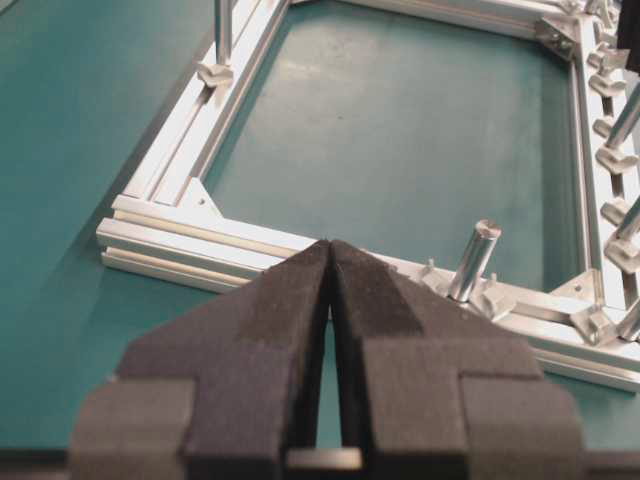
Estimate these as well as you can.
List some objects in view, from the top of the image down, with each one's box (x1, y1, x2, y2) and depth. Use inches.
1. silver aluminum frame: [97, 0, 640, 392]; 14.3 in
2. silver metal rod: [214, 0, 233, 66]; 16.6 in
3. silver metal rod: [606, 84, 640, 149]; 15.6 in
4. silver metal rod: [616, 196, 640, 241]; 14.0 in
5. silver metal rod: [449, 220, 502, 302]; 12.1 in
6. silver metal rod: [617, 299, 640, 342]; 12.7 in

